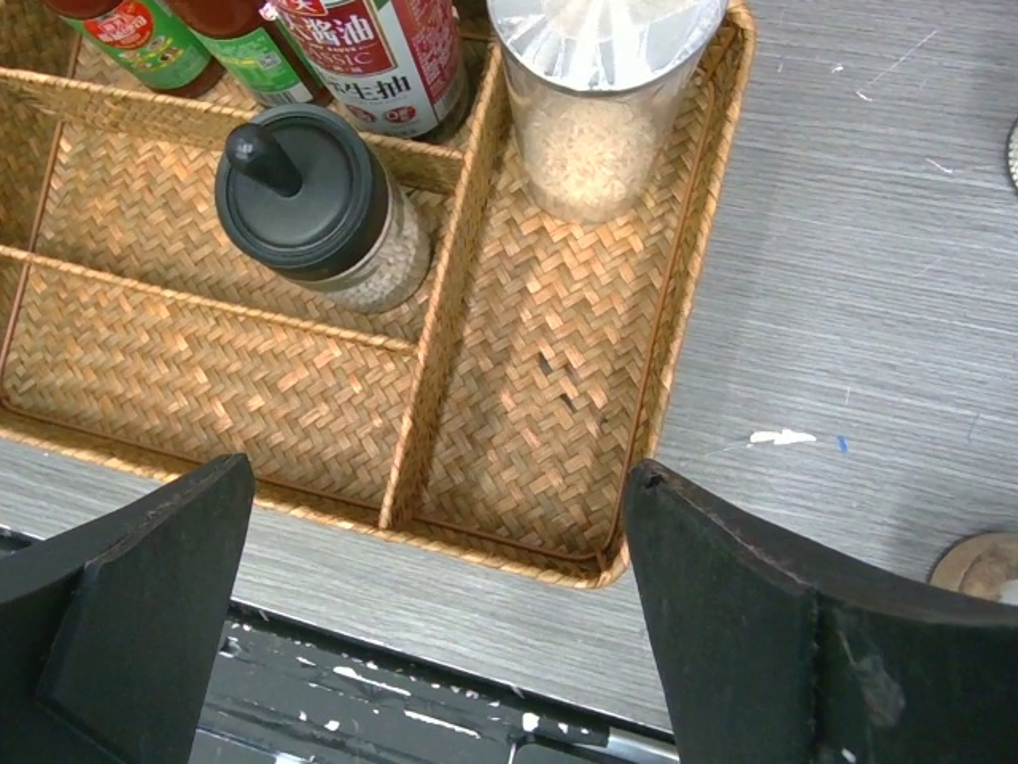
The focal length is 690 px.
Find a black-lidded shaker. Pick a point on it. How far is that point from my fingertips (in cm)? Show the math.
Where the fingertips would meet: at (430, 474), depth ≈ 14.9 cm
Black-lidded shaker: at (317, 198), depth ≈ 24.7 cm
Forward = object depth - fingertip depth = 24.7 - 14.9 = 9.8 cm
Right of the fingertips ≈ -4.3 cm
Down from the fingertips ≈ -8.7 cm
Straight-line distance = √(forward² + right² + down²) = √(9.8² + (-4.3)² + (-8.7)²) = 13.8 cm
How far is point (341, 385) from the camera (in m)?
0.360
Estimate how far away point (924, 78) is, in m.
0.320
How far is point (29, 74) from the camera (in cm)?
32.4
